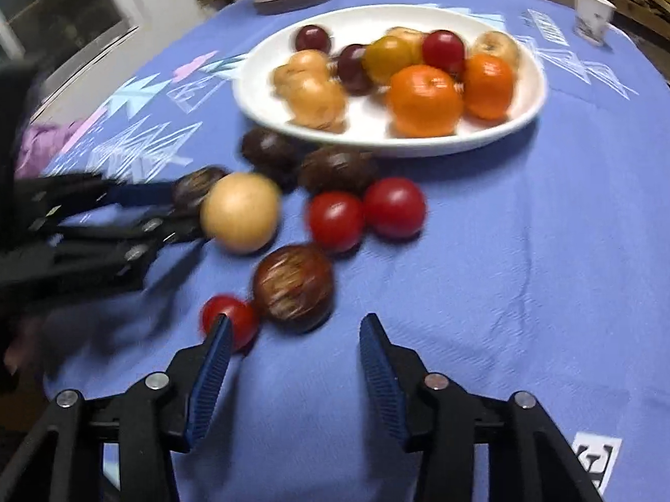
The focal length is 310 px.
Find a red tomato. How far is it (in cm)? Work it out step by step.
Position in the image: (394, 201)
Opposite edges: (395, 177), (395, 239)
Size in the image = 239 − 177 = 62 px
Actual size ≈ 3.0 cm
Distance from the camera = focal length × actual size ÷ size in the image = 310 × 3.0 ÷ 62 = 15.0 cm
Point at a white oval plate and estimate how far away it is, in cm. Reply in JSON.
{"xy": [365, 24], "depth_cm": 27.9}
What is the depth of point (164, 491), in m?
0.039
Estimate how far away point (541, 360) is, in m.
0.102
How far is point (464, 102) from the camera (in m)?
0.169
